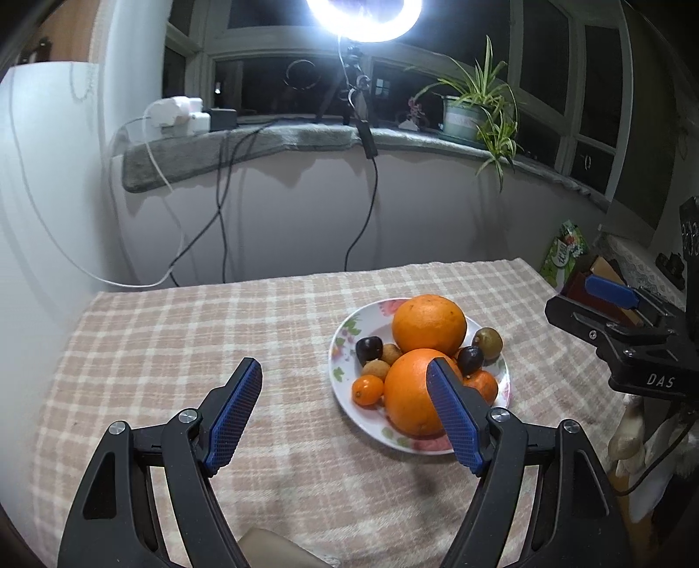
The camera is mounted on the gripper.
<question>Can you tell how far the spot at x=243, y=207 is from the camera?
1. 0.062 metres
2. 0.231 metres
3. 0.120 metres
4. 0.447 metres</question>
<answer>4. 0.447 metres</answer>
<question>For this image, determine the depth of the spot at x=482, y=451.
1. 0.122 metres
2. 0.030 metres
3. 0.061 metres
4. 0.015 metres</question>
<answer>3. 0.061 metres</answer>
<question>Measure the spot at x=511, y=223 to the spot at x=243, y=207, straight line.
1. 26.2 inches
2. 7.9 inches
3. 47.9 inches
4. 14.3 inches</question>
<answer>1. 26.2 inches</answer>
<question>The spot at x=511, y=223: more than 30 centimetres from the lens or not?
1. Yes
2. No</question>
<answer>1. Yes</answer>
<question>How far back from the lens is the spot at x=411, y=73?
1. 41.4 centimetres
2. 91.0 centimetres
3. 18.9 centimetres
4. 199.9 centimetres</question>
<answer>2. 91.0 centimetres</answer>
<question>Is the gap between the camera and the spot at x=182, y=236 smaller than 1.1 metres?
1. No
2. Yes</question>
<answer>2. Yes</answer>
